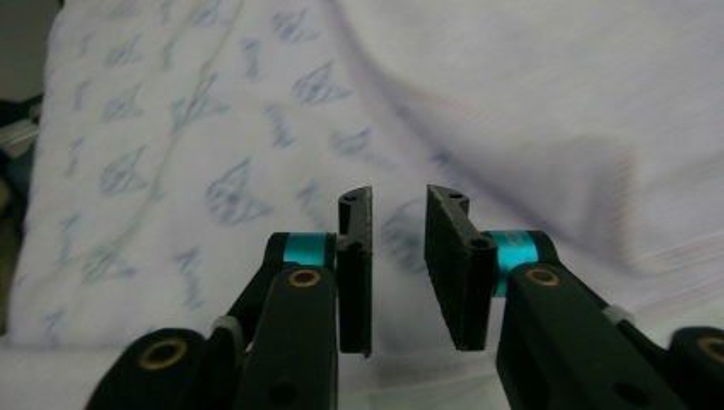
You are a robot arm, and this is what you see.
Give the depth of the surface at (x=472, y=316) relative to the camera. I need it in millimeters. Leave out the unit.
78
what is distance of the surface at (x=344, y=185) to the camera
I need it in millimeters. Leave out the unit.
154
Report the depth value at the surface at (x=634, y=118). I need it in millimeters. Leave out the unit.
143
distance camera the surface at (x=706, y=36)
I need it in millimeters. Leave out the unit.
154
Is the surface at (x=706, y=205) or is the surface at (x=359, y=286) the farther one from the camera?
surface at (x=706, y=205)
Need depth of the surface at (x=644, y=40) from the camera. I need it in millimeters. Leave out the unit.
160
